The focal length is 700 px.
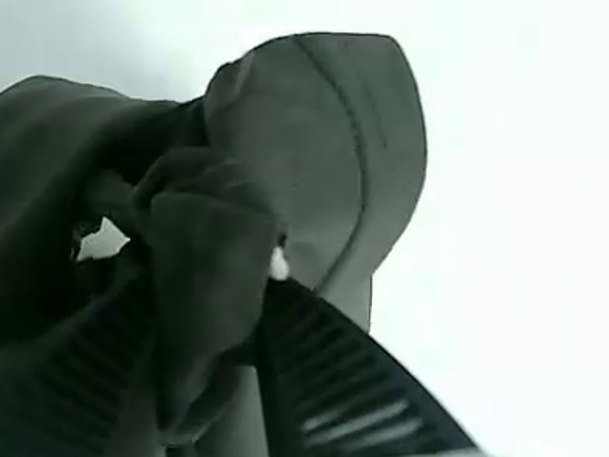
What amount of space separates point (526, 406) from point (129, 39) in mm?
260

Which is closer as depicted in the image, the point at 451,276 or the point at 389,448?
the point at 389,448

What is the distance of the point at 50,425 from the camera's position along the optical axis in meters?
0.088

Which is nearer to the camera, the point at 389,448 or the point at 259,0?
the point at 389,448

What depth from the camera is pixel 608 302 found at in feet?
1.253

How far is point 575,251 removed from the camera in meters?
0.379

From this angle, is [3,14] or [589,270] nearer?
[3,14]

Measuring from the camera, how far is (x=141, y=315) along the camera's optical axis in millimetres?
115

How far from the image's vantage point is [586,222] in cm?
38.2

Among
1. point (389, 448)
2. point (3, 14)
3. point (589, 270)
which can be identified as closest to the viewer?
point (389, 448)

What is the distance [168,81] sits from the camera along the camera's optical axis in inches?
12.76

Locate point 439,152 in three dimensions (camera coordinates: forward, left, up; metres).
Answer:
(0.362, -0.068, 0.039)

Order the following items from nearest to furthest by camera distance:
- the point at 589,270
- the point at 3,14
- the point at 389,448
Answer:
the point at 389,448
the point at 3,14
the point at 589,270

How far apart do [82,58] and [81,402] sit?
0.832 feet

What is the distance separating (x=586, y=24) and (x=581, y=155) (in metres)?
0.074

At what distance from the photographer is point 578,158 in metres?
0.385

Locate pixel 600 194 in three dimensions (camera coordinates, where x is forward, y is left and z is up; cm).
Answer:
(38.6, -15.3, 1.9)

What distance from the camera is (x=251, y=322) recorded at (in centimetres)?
11.9

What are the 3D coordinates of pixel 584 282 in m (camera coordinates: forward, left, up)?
(0.379, -0.141, -0.026)

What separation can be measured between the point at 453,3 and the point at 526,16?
4.2cm

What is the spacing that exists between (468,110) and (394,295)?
4.06 inches

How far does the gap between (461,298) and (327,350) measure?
0.263 m

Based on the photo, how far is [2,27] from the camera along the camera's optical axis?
0.304m
